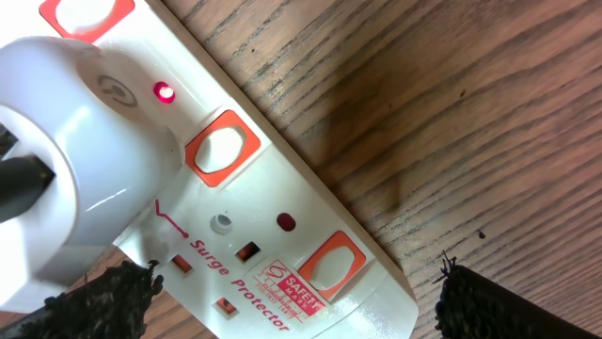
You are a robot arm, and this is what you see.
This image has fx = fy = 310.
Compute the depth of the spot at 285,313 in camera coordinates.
about 4.2 inches
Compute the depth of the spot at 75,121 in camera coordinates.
about 2.4 inches
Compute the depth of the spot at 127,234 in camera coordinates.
about 4.1 inches
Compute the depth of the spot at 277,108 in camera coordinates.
about 4.5 inches
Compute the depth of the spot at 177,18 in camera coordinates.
about 4.2 inches
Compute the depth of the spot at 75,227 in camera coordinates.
about 2.6 inches
